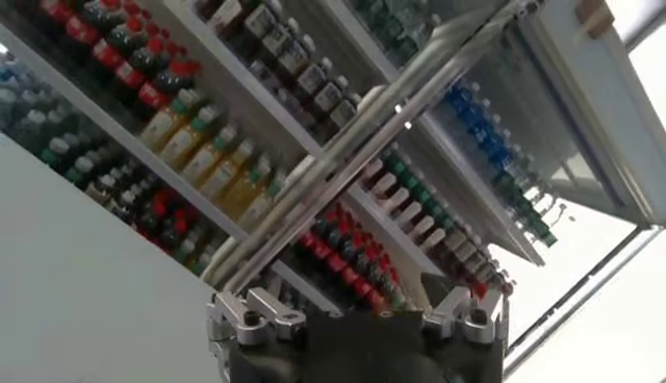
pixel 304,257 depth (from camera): 1164 mm
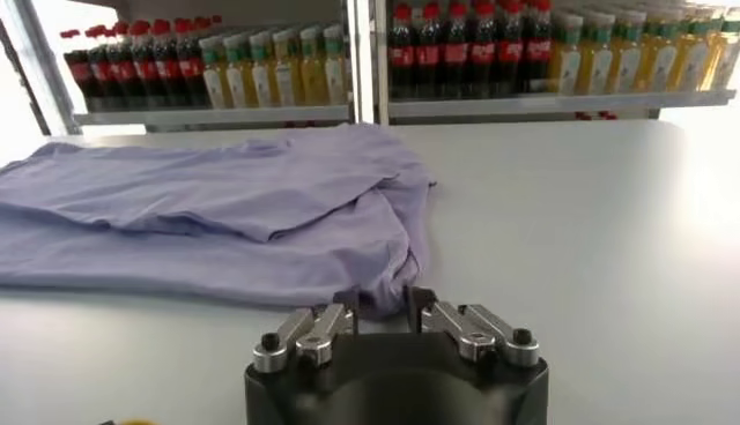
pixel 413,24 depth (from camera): 1008 mm
